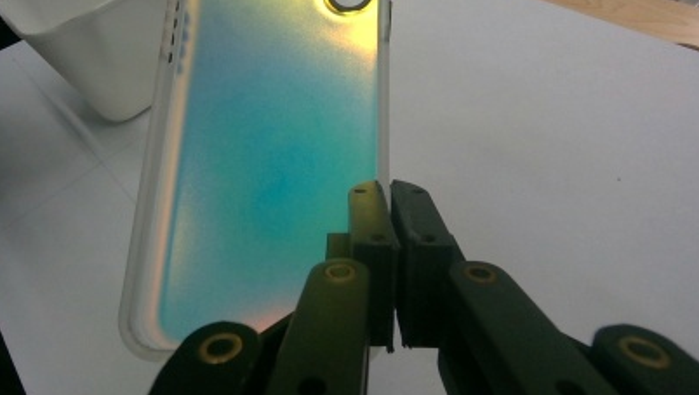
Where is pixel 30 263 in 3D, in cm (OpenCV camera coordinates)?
(-22.6, 4.7, 26.6)

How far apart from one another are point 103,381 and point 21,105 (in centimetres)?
29.7

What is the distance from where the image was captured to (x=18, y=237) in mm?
280

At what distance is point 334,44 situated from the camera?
0.407 feet

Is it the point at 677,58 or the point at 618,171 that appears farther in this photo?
the point at 677,58

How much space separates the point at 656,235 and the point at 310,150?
0.228 meters

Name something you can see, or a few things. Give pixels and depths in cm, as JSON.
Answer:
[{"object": "bin", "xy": [87, 46], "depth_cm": 27.0}, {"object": "case", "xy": [261, 150], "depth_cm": 11.4}]

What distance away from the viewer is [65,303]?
24.7 cm

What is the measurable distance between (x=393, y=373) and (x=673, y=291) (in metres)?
0.161

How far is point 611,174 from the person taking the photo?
0.251 metres

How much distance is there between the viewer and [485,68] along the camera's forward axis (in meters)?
0.319

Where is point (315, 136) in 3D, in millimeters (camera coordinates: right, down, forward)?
(-10, -19, 115)

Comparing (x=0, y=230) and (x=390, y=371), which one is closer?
(x=390, y=371)

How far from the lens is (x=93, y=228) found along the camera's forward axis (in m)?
0.276

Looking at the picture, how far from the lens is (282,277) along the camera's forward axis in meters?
0.103

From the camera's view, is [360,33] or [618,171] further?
[618,171]

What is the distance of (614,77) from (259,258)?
1.065 ft

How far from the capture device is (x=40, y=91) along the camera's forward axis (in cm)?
37.0
